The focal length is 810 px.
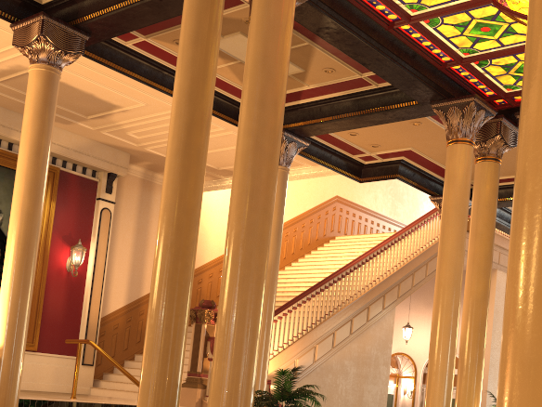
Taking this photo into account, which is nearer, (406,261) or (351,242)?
(406,261)

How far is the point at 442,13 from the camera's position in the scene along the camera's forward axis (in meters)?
9.18

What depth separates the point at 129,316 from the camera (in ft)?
55.0

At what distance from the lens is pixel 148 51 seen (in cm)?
1115

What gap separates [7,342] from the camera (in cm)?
899

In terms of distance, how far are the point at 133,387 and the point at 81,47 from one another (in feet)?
24.1

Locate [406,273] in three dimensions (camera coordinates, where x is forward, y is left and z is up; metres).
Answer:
(17.94, -3.06, -1.56)

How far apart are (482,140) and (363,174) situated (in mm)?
4050

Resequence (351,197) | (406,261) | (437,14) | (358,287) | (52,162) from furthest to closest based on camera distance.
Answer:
(351,197)
(406,261)
(358,287)
(52,162)
(437,14)

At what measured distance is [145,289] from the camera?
56.3ft

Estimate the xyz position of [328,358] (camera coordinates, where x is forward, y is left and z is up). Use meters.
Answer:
(15.64, -1.16, -3.03)

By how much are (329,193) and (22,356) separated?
1417cm

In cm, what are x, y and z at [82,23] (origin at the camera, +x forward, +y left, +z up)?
(981, 220, 203)

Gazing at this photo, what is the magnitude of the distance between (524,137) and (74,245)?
14.8m

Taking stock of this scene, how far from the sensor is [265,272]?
6262 mm

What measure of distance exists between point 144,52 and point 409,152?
5.22 m

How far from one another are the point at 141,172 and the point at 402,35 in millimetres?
8749

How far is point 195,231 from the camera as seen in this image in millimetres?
6868

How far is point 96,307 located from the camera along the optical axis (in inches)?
621

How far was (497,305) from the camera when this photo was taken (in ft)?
70.7

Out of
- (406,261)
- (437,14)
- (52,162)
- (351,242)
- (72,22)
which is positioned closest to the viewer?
(437,14)

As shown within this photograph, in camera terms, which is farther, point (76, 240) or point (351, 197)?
point (351, 197)
